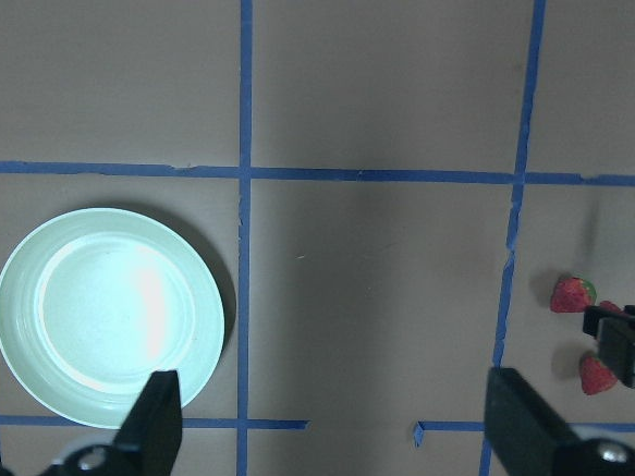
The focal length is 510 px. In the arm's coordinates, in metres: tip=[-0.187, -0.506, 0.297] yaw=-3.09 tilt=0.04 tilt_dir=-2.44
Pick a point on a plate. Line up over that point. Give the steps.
Plate: pixel (108, 300)
Spot straight below the gripper: (304, 243)
Offset right in the picture ≈ -0.175 m
Offset up in the picture ≈ -0.047 m
Picture right, in the arm's axes = (cos(yaw), sin(yaw)) = (cos(-3.09), sin(-3.09)) = (-0.999, -0.052)
Picture up, in the arm's axes = (-sin(yaw), cos(yaw)) = (0.052, -0.999)
Move = offset right · picture right + offset up · picture up = -0.175 · (-0.999, -0.052) + (-0.047) · (0.052, -0.999) = (0.172, 0.056) m
New position = tip + move = (-0.187, -0.506) + (0.172, 0.056) = (-0.015, -0.450) m
Distance to move = √(0.172² + 0.056²) = 0.181 m
Already lined up (within 0.02 m)? 0.181 ≥ 0.02, so no
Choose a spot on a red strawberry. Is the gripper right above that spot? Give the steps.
Red strawberry: pixel (573, 294)
Spot straight below the gripper: (304, 243)
Offset right in the picture ≈ 0.230 m
Offset up in the picture ≈ -0.045 m
Picture right, in the arm's axes = (cos(yaw), sin(yaw)) = (cos(-3.09), sin(-3.09)) = (-0.999, -0.052)
Picture up, in the arm's axes = (-sin(yaw), cos(yaw)) = (0.052, -0.999)
Move = offset right · picture right + offset up · picture up = 0.230 · (-0.999, -0.052) + (-0.045) · (0.052, -0.999) = (-0.232, 0.033) m
New position = tip + move = (-0.187, -0.506) + (-0.232, 0.033) = (-0.419, -0.473) m
Distance to move = √((-0.232)² + 0.033²) = 0.234 m
Lined up (within 0.02 m)? 0.234 ≥ 0.02, so no
